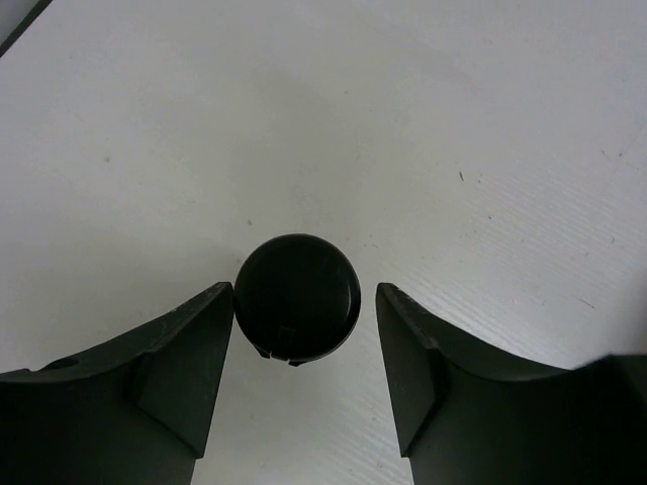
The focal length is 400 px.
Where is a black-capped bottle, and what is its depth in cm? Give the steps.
Location: (297, 298)
Edge pixels: (268, 240), (325, 354)
Size in pixels = sqrt((325 - 268)**2 + (354 - 240)**2) = 127 px
True size ~ 4.0 cm
Distance = focal length * true size / size in pixels = 400 * 4.0 / 127 = 12.6 cm
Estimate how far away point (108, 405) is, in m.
0.062
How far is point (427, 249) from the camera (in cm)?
23.6
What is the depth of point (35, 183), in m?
0.240
